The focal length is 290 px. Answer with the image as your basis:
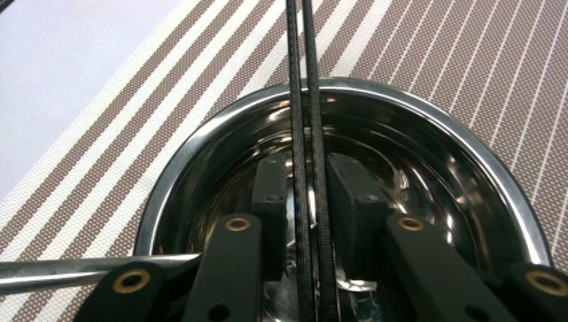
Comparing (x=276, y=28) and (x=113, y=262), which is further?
(x=276, y=28)

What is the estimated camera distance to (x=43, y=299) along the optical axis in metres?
0.152

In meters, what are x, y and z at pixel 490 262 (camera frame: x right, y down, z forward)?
(0.063, 0.031, 0.087)

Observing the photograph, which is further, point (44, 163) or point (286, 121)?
point (44, 163)

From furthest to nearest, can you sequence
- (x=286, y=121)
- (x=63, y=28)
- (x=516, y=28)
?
1. (x=63, y=28)
2. (x=516, y=28)
3. (x=286, y=121)

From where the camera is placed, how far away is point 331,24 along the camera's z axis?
0.667 feet

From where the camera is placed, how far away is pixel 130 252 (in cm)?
15.6

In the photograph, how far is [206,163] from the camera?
122 millimetres

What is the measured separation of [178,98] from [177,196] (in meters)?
0.100

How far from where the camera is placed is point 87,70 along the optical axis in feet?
0.701

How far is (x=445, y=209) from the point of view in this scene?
0.100 metres

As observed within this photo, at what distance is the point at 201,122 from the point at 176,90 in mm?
33

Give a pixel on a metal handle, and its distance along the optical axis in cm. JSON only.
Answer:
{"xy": [74, 273], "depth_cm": 9.1}

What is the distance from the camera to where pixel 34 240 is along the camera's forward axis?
0.166m

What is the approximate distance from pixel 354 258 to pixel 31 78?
0.267 meters

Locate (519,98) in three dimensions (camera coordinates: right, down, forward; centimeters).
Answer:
(13.6, -3.6, 16.6)

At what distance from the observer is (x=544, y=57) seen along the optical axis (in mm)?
175

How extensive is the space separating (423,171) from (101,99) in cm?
20.6
